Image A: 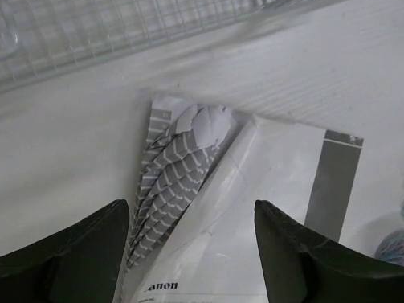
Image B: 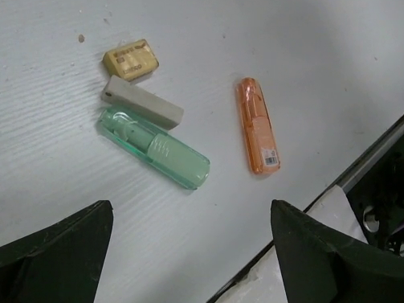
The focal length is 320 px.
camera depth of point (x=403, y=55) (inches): 18
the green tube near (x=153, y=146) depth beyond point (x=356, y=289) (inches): 6
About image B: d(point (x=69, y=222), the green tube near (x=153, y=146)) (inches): 4
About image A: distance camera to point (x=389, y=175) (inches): 11
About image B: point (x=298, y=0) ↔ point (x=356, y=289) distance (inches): 14
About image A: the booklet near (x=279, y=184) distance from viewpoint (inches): 10
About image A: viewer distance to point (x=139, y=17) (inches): 9
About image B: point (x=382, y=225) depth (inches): 13
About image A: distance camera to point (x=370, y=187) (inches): 11
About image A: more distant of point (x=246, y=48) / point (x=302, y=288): point (x=246, y=48)
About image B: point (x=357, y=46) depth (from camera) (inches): 16
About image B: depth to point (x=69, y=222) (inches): 4
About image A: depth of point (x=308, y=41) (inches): 10
